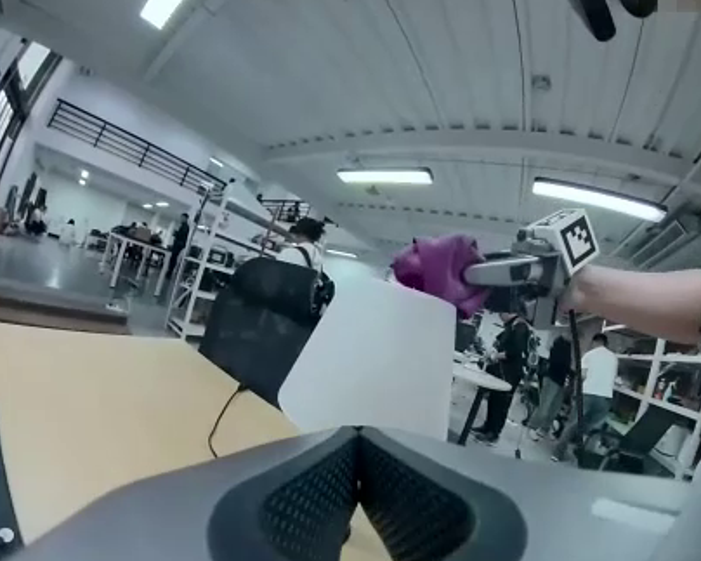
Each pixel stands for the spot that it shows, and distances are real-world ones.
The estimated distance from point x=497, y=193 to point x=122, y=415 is 3.6 m.
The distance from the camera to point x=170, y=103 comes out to 2.5 m.
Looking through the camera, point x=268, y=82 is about 2.2 m away.
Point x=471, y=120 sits 2.0 m from the camera.
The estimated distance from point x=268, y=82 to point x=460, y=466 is 3.0 m.
